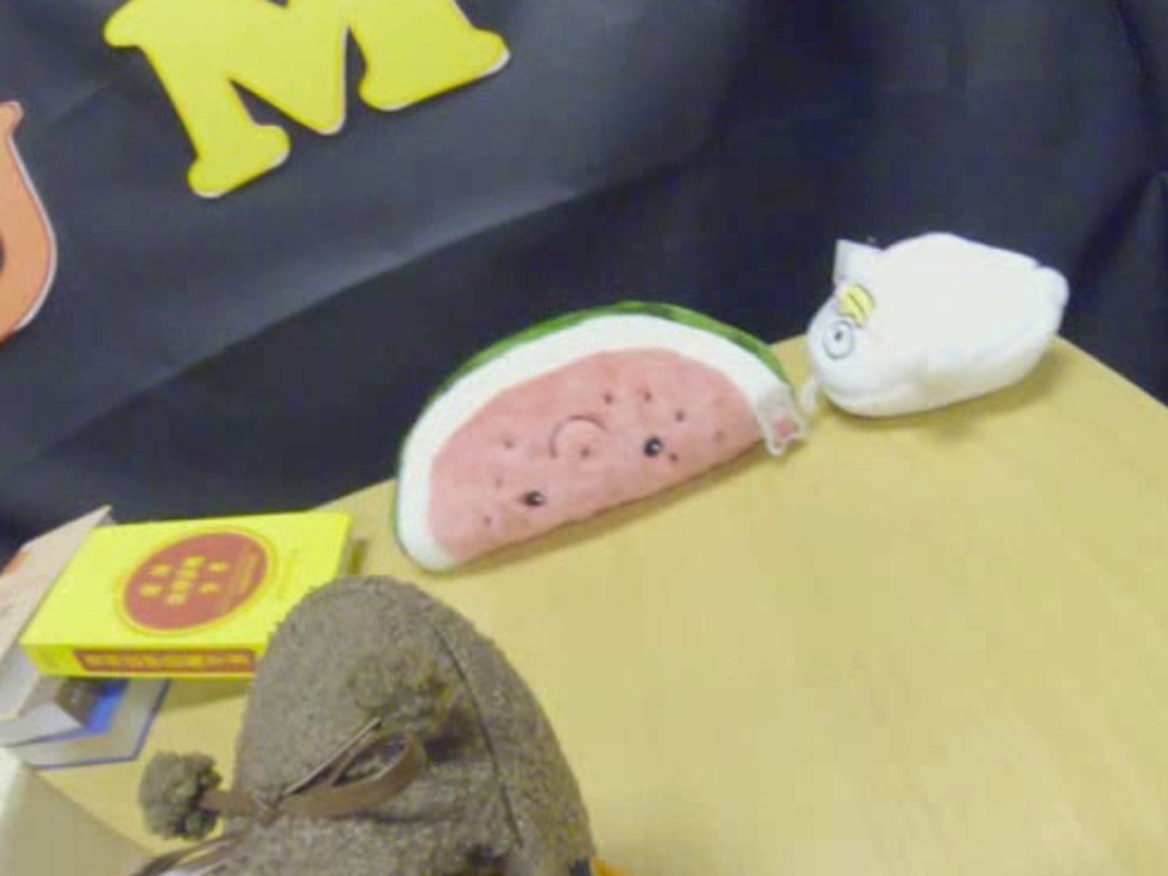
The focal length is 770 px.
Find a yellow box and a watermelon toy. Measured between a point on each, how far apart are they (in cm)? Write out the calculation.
Yellow box: pixel (188, 592), depth: about 54.3 cm
Watermelon toy: pixel (592, 435), depth: about 52.2 cm
Gap across the image: about 34.3 cm
Depth gap = 54.3 - 52.2 = 2.1 cm
Total distance = sqrt(gap across the image^2 + depth gap^2) = sqrt(34.3^2 + 2.1^2) = 34.4 cm
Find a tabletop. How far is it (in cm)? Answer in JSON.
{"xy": [1090, 756], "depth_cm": 28.2}
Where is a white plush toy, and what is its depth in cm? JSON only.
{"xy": [936, 324], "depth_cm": 47.4}
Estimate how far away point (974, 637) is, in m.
0.369
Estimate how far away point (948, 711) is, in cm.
34.0
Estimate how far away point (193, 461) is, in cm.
82.8
